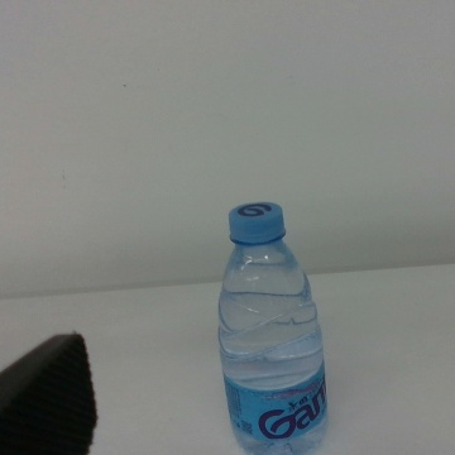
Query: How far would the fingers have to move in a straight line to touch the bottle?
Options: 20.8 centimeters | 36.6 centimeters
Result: 20.8 centimeters
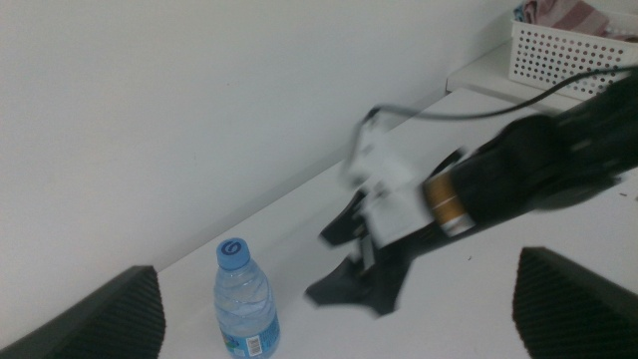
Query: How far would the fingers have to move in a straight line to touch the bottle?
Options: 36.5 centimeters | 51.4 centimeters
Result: 36.5 centimeters
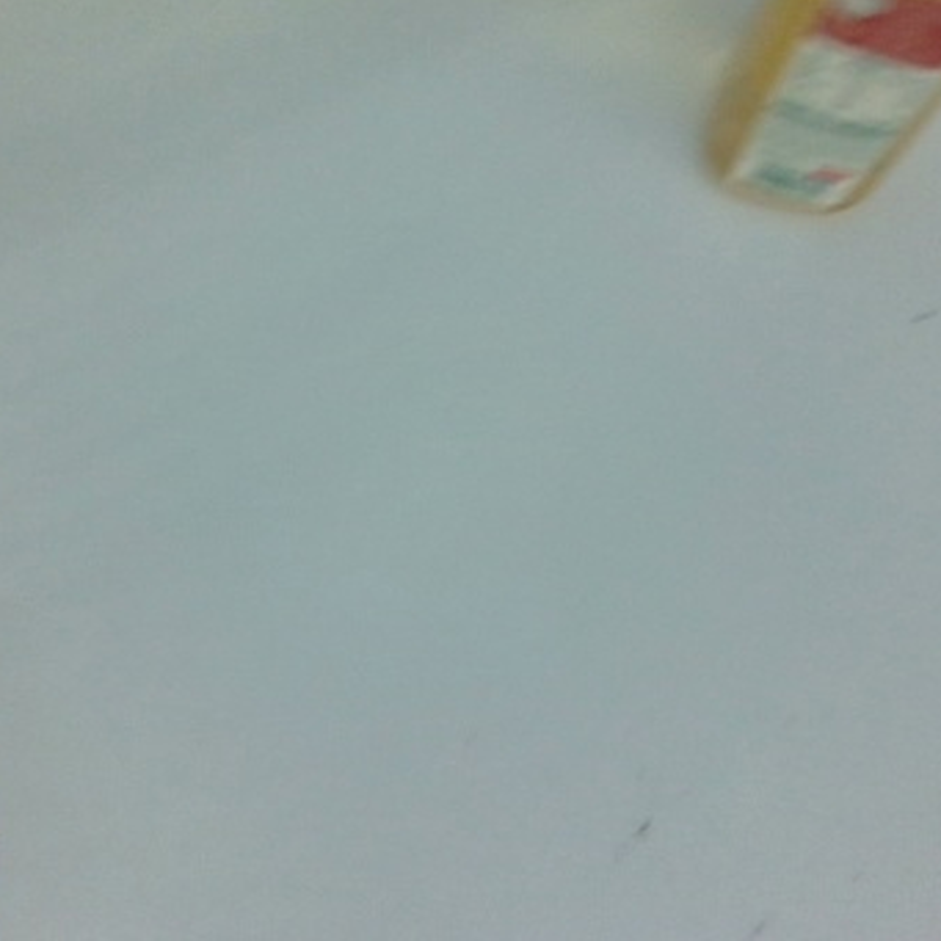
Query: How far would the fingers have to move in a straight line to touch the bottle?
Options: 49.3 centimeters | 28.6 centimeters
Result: 28.6 centimeters
